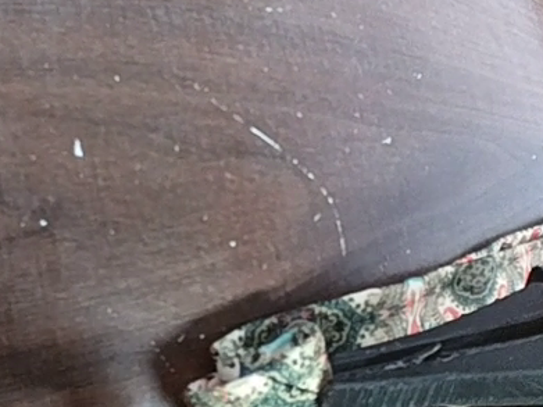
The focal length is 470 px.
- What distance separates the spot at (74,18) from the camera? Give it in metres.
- About 0.118 m.
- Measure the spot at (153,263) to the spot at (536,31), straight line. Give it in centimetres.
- About 38.0 cm.
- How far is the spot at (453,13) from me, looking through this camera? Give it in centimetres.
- About 24.7 cm.
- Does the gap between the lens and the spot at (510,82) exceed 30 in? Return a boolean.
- False
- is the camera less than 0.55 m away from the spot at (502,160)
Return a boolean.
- True
